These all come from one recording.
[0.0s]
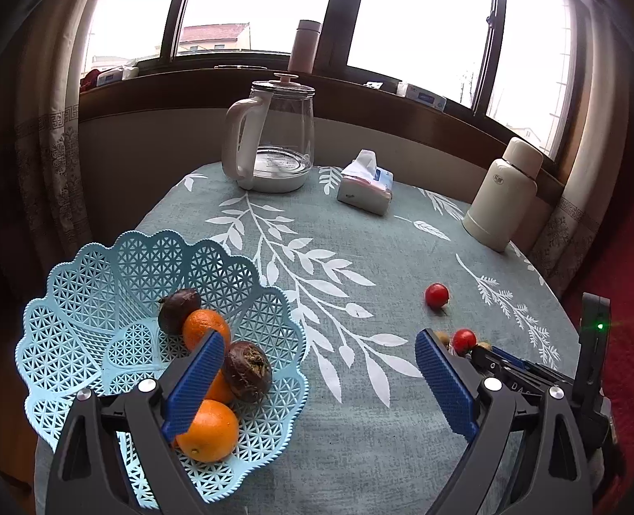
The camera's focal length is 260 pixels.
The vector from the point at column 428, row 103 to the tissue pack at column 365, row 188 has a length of 15.9 in.
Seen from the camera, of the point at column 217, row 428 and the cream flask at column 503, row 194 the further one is the cream flask at column 503, row 194.
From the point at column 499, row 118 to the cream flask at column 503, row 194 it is 22.3 in.
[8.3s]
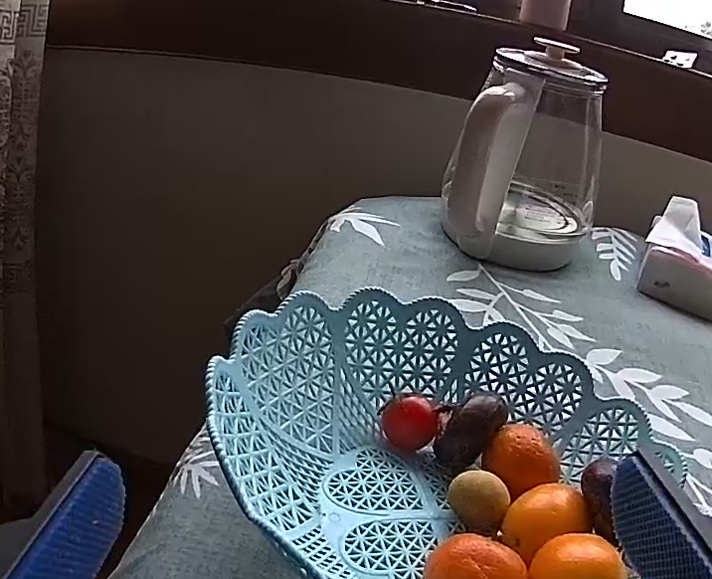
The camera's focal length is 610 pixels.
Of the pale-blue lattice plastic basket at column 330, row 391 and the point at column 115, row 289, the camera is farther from the point at column 115, row 289.
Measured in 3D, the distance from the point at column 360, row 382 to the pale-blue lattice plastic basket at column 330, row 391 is 0.8 in.
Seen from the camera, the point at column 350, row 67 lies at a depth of 30.4 in.
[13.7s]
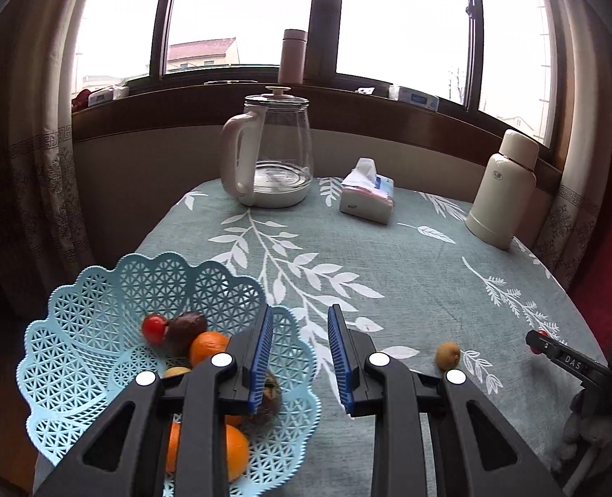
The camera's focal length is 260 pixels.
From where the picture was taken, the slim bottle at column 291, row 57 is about 20.3 in away.
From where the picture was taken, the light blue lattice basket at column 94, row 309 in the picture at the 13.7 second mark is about 6.2 in away.
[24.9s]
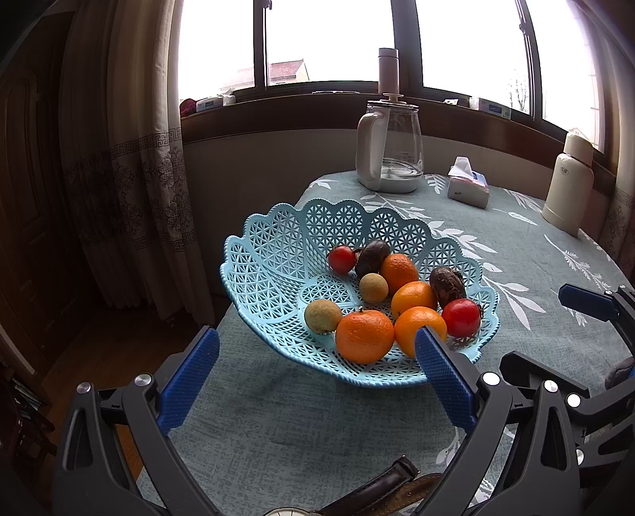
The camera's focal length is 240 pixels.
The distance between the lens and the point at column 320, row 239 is 10.1 in.
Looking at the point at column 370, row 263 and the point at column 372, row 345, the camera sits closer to the point at column 372, row 345.
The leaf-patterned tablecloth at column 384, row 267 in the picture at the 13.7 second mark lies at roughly 12.8 in from the camera.
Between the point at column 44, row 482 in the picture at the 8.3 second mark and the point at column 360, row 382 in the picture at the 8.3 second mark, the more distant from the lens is the point at column 44, row 482 in the picture at the 8.3 second mark.
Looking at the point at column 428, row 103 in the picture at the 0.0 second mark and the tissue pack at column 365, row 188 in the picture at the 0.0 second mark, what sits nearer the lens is the tissue pack at column 365, row 188 in the picture at the 0.0 second mark.
